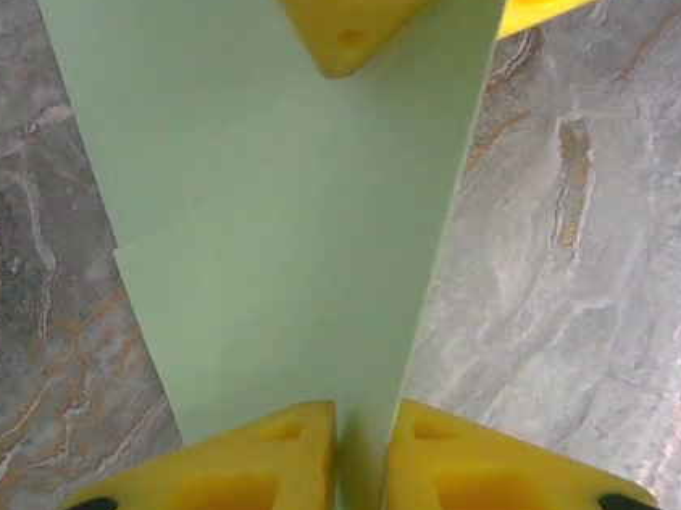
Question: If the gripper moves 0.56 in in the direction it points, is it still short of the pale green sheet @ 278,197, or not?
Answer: Yes

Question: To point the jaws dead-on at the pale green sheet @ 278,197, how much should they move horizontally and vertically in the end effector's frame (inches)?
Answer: Left: 0.5 in, up: 0.9 in

